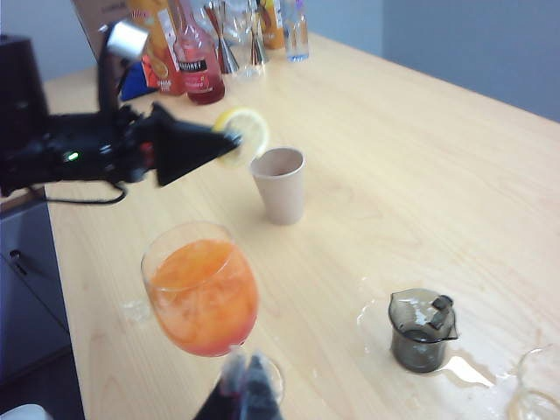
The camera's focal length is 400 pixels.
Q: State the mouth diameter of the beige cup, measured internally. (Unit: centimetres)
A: about 7 centimeters
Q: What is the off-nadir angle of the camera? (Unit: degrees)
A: about 50 degrees
